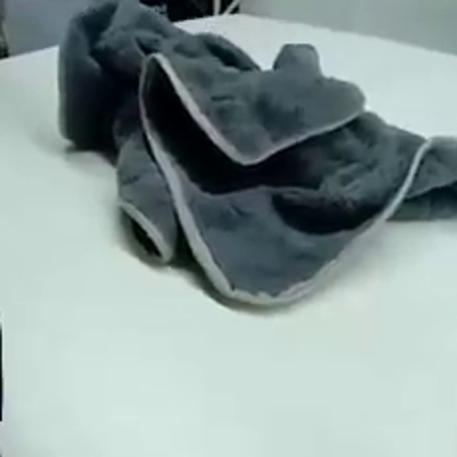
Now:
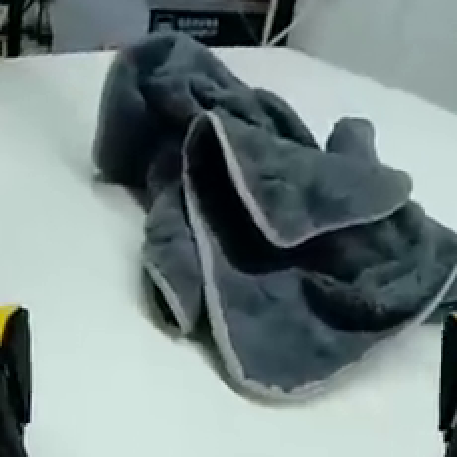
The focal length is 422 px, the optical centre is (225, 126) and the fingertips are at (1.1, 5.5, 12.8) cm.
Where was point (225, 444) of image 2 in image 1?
[220, 353]
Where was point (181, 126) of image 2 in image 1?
[134, 77]
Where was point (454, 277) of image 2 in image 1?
[416, 166]
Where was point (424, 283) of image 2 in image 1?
[388, 175]
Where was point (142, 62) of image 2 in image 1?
[90, 30]
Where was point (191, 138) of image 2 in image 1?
[145, 83]
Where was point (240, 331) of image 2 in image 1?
[220, 248]
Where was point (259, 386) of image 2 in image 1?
[246, 294]
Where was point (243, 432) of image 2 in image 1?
[231, 341]
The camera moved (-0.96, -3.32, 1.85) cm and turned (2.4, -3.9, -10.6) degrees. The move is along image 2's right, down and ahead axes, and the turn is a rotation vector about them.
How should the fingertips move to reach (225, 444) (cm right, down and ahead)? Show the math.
In image 1: (220, 353)
Lens distortion: too large to triangulate
Depth by eye ≈ 15.4 cm
Right of the camera ≈ 0.0 cm
Down from the camera ≈ 14.6 cm
Offset = (right, down, depth) − fingertips = (0.0, 14.6, 15.4) − (1.1, 5.5, 12.8) = (-1.1, 9.1, 2.6) cm
Would closing now pinch that exact spot? no
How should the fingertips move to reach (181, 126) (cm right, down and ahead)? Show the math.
In image 1: (134, 77)
Lens distortion: small
Corrected for the turn = (134, 77) rotated by (-2.4, 3.9, 10.6) degrees = (173, 82)
Parallax in y = 82 − 126 = -44 px
Pixels from centre = 82 − 126 = -44 px
Depth = (focal length × move down − pixels from centre × move ahead) ÷ parallax = (422 × (-3.32) − (-44) × 1.85) ÷ (-44) = (-1401.04 − (-81.4)) ÷ (-44) = -1319.64 ÷ (-44) = 30.0 cm
Right of the camera = (x − centre x) × depth ÷ focal length = (181 − 225) × 30.0 ÷ 422 = -3.1 cm
Down from the camera = (y − centre y) × depth ÷ focal length = (126 − 126) × 30.0 ÷ 422 = 0.0 cm
Offset = (right, down, depth) − fingertips = (-3.1, 0.0, 30.0) − (1.1, 5.5, 12.8) = (-4.2, -5.5, 17.2) cm
Would closing now pinch that exact spot? no
